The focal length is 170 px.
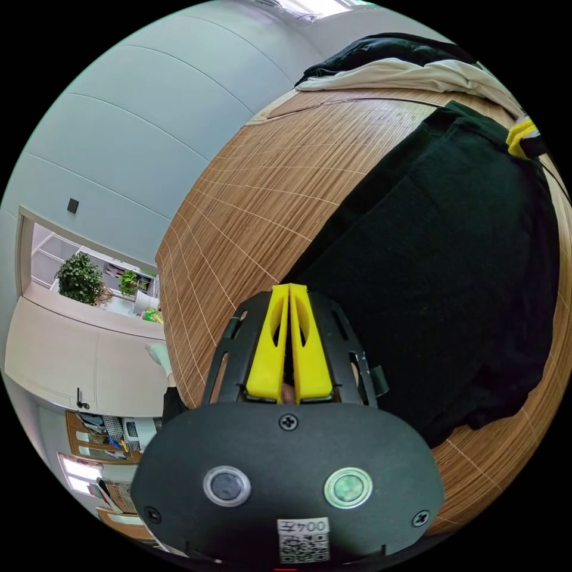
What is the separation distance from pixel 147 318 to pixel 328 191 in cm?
311.3

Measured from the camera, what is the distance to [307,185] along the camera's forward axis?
252mm

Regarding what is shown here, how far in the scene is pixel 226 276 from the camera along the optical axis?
12.29 inches

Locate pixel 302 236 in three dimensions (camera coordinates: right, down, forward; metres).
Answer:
(0.020, -0.074, 0.226)

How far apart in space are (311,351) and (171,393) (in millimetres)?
523

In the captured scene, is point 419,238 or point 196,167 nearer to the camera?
point 419,238

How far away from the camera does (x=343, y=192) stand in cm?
20.6

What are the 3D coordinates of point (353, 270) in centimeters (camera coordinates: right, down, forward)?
(6.2, -1.9, 15.3)

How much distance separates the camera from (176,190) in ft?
3.760

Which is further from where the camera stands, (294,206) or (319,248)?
(294,206)

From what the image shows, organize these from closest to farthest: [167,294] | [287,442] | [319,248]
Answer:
[287,442] → [319,248] → [167,294]

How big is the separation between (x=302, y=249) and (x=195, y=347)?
29.5 centimetres

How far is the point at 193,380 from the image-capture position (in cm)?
29.3

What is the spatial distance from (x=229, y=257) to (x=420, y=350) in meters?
0.333

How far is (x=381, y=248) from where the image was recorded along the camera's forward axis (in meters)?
0.141

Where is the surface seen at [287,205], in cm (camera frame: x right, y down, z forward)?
(-0.1, -14.5, 26.6)

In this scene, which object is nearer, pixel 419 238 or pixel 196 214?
pixel 419 238

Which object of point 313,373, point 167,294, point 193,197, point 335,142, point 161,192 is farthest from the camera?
point 161,192

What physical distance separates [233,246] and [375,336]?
0.986 ft

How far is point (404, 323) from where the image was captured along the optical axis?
4.48 inches

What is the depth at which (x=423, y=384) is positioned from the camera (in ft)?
0.294

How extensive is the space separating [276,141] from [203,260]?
0.416 meters

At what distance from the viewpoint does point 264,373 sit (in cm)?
6.7
